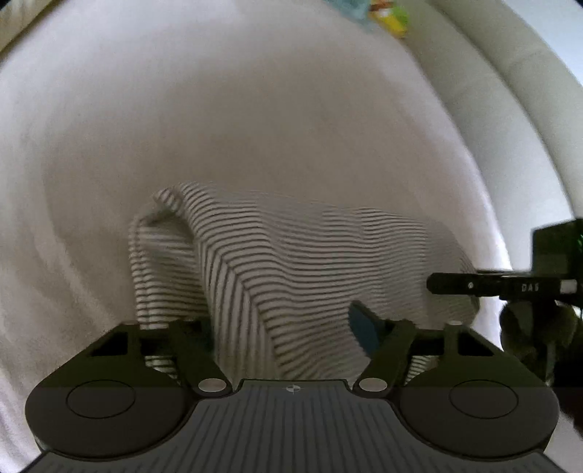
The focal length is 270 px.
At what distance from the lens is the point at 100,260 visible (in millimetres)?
130

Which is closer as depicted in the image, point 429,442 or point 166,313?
point 429,442

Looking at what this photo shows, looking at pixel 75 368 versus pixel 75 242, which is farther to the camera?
pixel 75 242

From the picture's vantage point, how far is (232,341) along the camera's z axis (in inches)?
4.72

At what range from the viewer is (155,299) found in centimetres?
12.4

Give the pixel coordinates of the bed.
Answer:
[255,127]

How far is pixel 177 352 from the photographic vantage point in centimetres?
7.3

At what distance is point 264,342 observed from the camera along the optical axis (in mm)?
121

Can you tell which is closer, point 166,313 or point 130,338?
point 130,338

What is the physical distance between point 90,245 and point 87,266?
13 millimetres

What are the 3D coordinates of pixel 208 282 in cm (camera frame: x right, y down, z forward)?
(-4.0, 1.9, 12.6)

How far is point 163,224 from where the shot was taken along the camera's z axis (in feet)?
0.442

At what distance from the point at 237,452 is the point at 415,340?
7.4cm

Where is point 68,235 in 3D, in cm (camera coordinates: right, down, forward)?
(-13.3, -0.4, 12.1)

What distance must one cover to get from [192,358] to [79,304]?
100 millimetres

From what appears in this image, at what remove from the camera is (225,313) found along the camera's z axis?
4.82 inches

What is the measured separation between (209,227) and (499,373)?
135 millimetres

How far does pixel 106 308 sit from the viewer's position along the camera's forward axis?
0.124 metres
